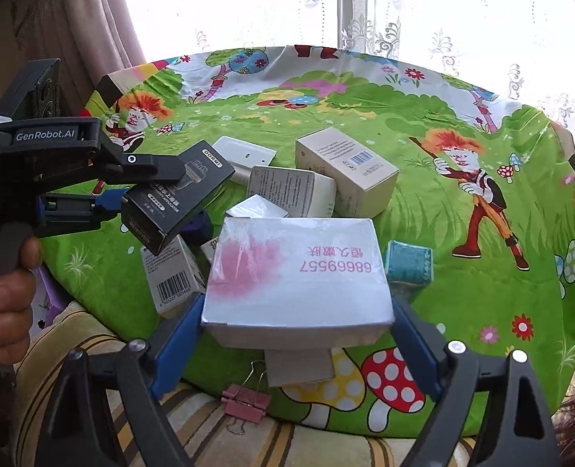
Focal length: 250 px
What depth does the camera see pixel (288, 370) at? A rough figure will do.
Roughly 5 inches
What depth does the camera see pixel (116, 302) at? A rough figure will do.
Roughly 8 inches
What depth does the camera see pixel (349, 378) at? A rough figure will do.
Roughly 6 inches
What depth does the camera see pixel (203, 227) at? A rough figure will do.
Roughly 9 inches
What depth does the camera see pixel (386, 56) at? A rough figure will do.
Roughly 17 inches
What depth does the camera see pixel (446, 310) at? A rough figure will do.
Roughly 7 inches
